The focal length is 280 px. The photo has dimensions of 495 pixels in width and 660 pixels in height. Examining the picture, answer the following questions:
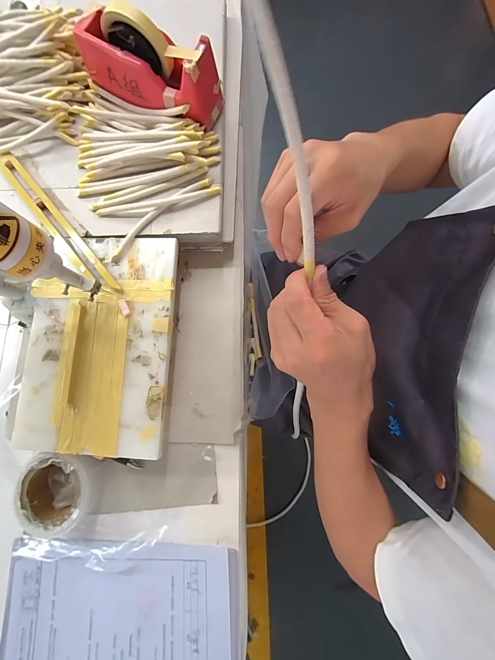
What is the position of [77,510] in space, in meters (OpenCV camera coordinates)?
(-0.219, 0.224, 0.362)

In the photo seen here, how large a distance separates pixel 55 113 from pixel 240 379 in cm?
50.2

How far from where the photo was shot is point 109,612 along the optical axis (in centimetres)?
38.8

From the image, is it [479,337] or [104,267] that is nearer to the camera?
[479,337]

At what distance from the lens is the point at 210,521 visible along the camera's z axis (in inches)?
16.02

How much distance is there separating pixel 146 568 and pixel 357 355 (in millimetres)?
402

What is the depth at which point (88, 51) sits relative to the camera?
34.7 centimetres

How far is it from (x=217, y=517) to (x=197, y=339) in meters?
0.244

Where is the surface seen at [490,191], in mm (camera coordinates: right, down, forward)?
(212, -126, 262)

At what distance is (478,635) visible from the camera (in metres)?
0.232

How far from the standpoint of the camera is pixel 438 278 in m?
0.279

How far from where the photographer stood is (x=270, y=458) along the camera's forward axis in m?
1.115

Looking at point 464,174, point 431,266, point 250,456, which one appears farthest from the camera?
point 250,456

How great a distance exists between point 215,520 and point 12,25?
2.527 feet

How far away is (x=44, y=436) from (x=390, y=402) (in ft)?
1.368

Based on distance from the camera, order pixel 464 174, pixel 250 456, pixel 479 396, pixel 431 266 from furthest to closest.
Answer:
1. pixel 250 456
2. pixel 464 174
3. pixel 431 266
4. pixel 479 396

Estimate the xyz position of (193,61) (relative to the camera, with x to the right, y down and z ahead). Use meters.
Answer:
(-0.071, -0.340, 0.323)

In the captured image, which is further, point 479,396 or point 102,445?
point 102,445

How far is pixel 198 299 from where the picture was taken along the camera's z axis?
44.7 centimetres

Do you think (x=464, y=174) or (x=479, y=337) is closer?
(x=479, y=337)

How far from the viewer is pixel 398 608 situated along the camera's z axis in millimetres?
280

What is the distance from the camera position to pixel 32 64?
36.6cm

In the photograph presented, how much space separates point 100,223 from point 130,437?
1.010 ft
